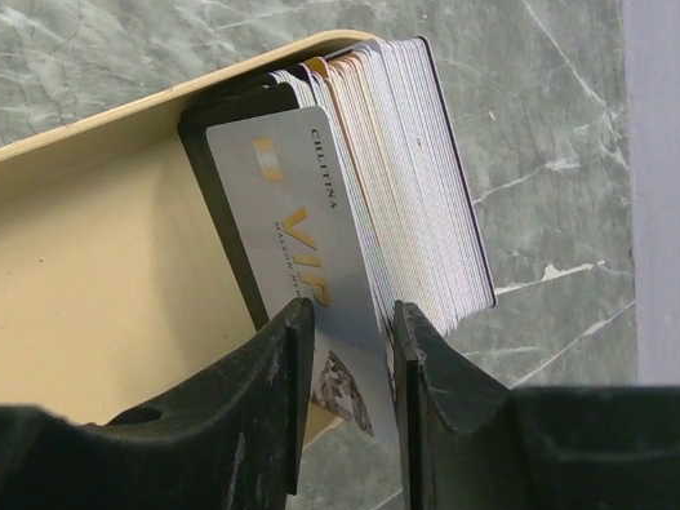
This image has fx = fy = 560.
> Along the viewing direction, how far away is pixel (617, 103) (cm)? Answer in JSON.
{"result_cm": 33.1}
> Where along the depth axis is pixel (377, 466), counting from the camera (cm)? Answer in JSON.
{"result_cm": 23.1}
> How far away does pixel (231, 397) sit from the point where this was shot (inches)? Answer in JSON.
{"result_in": 3.4}
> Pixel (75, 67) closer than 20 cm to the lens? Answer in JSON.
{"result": true}
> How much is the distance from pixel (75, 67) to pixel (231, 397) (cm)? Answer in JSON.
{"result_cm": 11.9}
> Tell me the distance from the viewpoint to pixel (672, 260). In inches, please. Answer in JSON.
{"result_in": 13.2}
